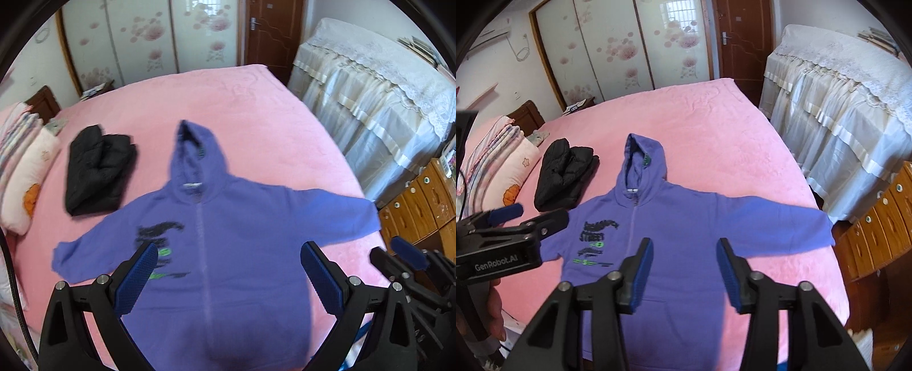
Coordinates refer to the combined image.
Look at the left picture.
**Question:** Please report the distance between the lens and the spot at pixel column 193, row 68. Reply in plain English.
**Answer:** The range from the camera to the spot at pixel column 193, row 68 is 1624 mm.

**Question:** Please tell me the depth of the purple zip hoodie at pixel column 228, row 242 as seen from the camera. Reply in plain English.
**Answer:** The depth at the purple zip hoodie at pixel column 228, row 242 is 430 mm.

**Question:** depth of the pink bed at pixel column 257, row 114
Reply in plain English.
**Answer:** The range from the camera to the pink bed at pixel column 257, row 114 is 731 mm.

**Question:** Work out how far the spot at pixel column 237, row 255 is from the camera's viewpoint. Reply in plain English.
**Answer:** From where the picture was taken, the spot at pixel column 237, row 255 is about 412 mm away.

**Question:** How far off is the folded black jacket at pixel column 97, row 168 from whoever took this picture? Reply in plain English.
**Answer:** The distance from the camera to the folded black jacket at pixel column 97, row 168 is 432 mm.

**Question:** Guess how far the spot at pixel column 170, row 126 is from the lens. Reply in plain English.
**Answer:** In camera coordinates, the spot at pixel column 170, row 126 has a depth of 707 mm.

